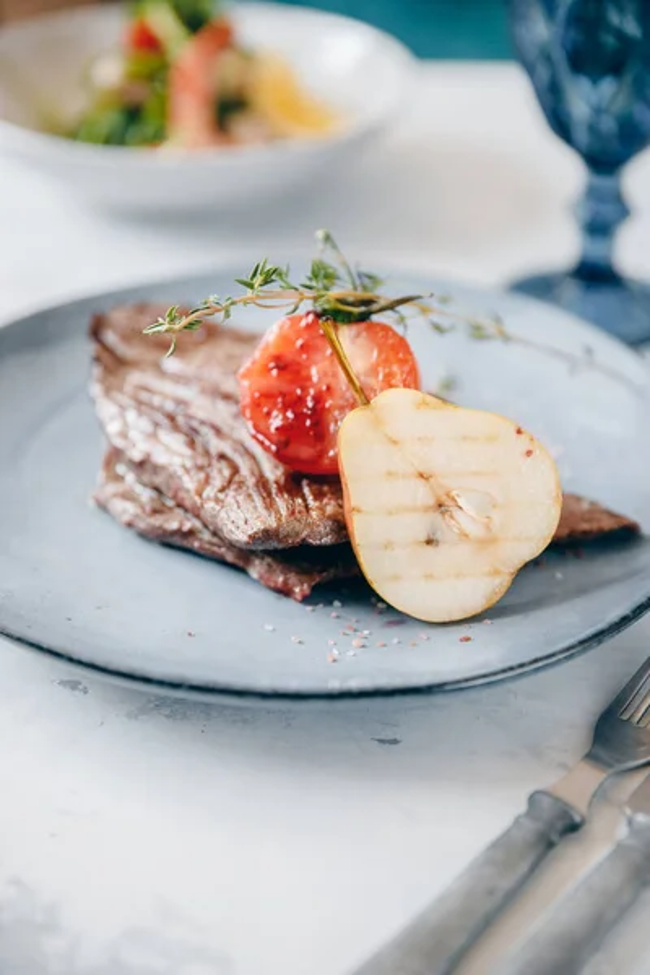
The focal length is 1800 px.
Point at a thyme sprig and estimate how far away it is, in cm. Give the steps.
Location: (355, 304)
Opposite edges: (169, 309), (628, 382)
Span in the image = √((628 - 169)² + (382 - 309)²) = 465 px
True span ≈ 14.8 cm
Depth = focal length × true span / span in the image = 1800 × 14.8 / 465 = 57.3 cm
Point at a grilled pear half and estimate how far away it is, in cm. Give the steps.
Location: (444, 502)
Opposite edges: (369, 403), (507, 589)
Span in the image = √((507 - 369)² + (589 - 403)²) = 232 px
True span ≈ 6.8 cm
Depth = focal length × true span / span in the image = 1800 × 6.8 / 232 = 52.8 cm
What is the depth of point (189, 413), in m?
0.60
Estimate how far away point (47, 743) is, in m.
0.52
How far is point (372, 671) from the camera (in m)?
0.50
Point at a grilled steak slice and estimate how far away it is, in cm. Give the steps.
Location: (223, 450)
Opposite edges: (91, 387), (632, 533)
Span in the image = √((632 - 91)² + (533 - 387)²) = 560 px
True span ≈ 18.3 cm
Depth = focal length × true span / span in the image = 1800 × 18.3 / 560 = 58.8 cm
